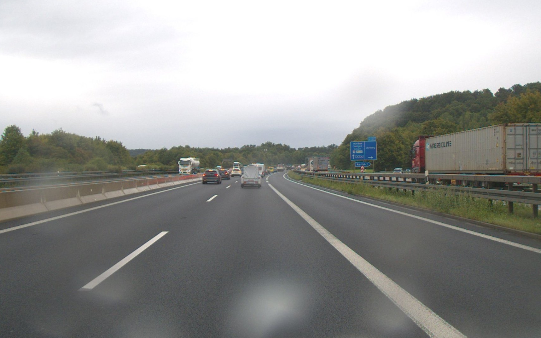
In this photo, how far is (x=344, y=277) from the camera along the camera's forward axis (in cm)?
730

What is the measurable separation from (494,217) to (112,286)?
11.9 metres

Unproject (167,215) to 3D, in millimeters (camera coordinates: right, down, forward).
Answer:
(-3498, 1493, 17228)

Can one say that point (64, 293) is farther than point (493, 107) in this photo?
No

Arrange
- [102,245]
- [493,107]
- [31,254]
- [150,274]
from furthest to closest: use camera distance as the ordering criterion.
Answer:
1. [493,107]
2. [102,245]
3. [31,254]
4. [150,274]

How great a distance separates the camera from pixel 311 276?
7.40 metres

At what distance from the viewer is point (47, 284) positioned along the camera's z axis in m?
6.87

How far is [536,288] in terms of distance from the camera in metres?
6.75

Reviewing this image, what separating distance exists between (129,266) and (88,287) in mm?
1502

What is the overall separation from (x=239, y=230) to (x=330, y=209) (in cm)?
818

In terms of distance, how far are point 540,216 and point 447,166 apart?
2172 centimetres

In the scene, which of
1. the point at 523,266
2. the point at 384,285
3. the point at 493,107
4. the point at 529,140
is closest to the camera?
the point at 384,285

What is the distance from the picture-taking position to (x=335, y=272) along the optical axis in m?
7.78

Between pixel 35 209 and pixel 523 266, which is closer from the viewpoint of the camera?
pixel 523 266

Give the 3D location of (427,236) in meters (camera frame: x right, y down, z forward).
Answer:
(3.69, 1.51, 11.97)

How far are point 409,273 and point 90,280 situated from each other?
460cm

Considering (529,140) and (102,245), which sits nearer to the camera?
(102,245)

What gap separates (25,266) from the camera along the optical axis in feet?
26.8

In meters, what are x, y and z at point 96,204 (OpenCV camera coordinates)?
(-7.55, 1.46, 22.04)

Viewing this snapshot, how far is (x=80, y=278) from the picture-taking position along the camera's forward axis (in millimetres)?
7184

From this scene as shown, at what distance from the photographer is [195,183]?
5228 centimetres

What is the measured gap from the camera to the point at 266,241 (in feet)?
35.6

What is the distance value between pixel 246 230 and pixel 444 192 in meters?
9.50
